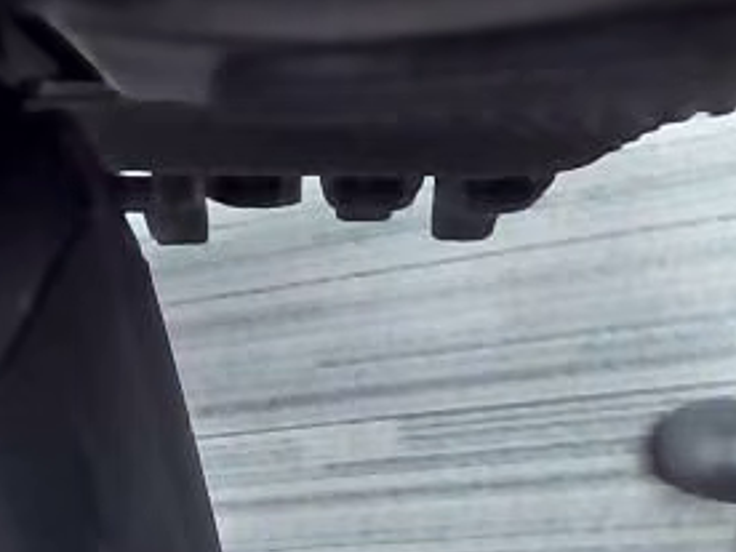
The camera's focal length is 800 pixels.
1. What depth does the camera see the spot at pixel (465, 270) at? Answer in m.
About 0.637m.
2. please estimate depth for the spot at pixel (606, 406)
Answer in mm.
About 587mm.
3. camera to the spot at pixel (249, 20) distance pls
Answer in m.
About 0.054m.
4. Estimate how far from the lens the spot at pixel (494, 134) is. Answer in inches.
About 3.3in.
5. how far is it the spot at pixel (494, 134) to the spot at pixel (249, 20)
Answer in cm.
About 3.5cm.
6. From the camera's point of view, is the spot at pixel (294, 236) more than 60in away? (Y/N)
N.
